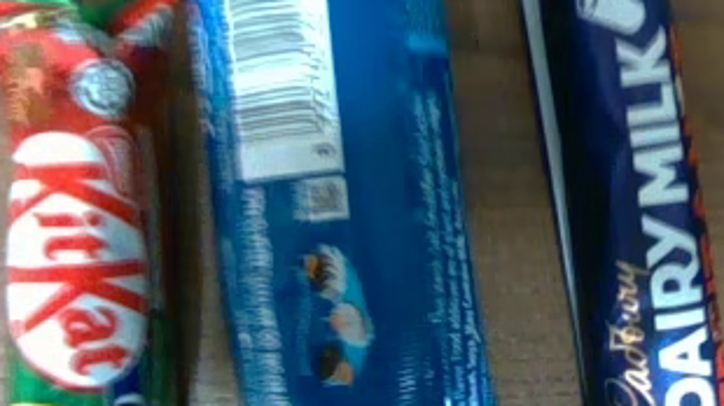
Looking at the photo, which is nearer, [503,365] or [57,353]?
[57,353]

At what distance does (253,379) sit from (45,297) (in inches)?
1.36

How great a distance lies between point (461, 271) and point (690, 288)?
44 millimetres

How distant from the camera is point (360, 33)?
0.380ft

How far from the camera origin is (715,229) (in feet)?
0.514

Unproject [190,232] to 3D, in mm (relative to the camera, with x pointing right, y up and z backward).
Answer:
(-33, -6, -159)

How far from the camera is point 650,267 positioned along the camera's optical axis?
132 millimetres

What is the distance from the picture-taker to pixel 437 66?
12.4cm

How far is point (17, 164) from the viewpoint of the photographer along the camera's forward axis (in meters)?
0.130

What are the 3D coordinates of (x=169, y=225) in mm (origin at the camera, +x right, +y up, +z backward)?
(-36, -4, -158)

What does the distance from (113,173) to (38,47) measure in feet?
0.078

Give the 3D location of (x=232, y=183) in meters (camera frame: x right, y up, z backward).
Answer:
(-0.019, 0.003, -0.121)

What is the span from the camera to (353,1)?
4.55 inches

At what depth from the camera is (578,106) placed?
13.7 centimetres

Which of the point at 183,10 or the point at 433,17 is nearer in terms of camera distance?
the point at 433,17

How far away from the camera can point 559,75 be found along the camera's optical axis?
0.142m

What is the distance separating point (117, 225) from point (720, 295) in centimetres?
12.1

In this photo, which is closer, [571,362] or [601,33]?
[601,33]

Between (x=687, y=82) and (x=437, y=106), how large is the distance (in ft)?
0.228

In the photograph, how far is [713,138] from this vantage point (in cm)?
15.7

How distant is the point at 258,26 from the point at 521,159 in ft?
0.218
